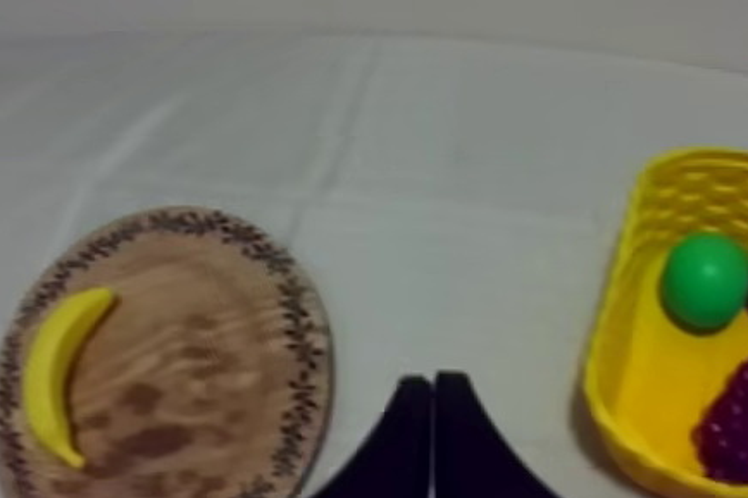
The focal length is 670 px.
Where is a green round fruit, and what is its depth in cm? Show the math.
Pixel: (707, 280)
Edges: (692, 331), (719, 234)
Size in pixels = √((719 − 692)² + (331 − 234)²) = 101 px
Physical size ≈ 6.9 cm
Distance from the camera = focal length × physical size ÷ size in pixels = 670 × 6.9 ÷ 101 = 45.8 cm
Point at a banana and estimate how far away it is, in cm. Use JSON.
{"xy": [62, 367], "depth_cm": 45.2}
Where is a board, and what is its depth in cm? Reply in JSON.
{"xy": [195, 388], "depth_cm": 45.9}
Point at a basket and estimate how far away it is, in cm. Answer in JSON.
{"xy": [638, 388], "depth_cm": 44.1}
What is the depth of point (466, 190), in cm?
53.7
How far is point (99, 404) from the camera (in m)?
0.454
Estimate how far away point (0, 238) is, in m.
0.544
